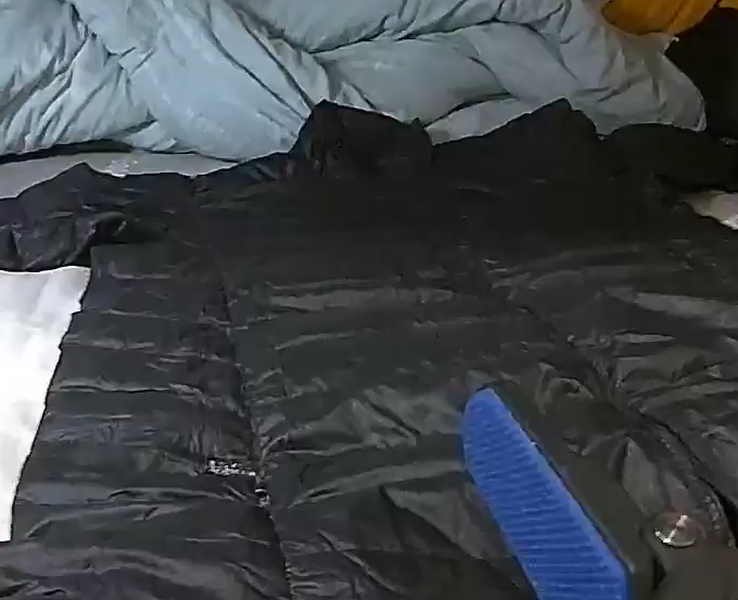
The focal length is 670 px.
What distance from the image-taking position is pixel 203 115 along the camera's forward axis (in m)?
0.798

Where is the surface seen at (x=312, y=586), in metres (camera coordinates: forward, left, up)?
(0.180, 0.012, -0.082)

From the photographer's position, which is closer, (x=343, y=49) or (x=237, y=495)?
(x=237, y=495)

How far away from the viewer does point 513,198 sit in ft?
2.029

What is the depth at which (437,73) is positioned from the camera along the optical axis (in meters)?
0.882

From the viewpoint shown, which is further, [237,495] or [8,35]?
[8,35]

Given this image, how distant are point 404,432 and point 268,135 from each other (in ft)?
1.895

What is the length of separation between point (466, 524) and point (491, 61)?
0.808m

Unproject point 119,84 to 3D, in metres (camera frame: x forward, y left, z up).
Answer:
(0.796, 0.321, 0.283)

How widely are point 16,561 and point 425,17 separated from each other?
2.822ft

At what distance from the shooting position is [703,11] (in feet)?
3.587

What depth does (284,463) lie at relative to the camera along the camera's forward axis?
271 mm

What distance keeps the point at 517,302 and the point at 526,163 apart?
0.319 m

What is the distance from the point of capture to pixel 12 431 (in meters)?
0.280

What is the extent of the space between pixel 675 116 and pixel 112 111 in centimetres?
85.1

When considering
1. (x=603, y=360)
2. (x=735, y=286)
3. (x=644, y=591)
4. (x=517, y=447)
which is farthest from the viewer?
(x=735, y=286)

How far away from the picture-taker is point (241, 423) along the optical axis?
29.7 cm

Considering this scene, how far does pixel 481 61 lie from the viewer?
2.979ft

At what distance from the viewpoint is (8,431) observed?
11.03 inches

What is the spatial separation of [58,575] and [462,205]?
0.504 m

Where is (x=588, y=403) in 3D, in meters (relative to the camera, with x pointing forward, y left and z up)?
(0.299, -0.105, -0.050)

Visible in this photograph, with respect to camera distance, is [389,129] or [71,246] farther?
[389,129]

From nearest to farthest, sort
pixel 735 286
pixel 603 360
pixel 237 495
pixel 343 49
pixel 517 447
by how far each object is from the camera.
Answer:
pixel 517 447, pixel 237 495, pixel 603 360, pixel 735 286, pixel 343 49
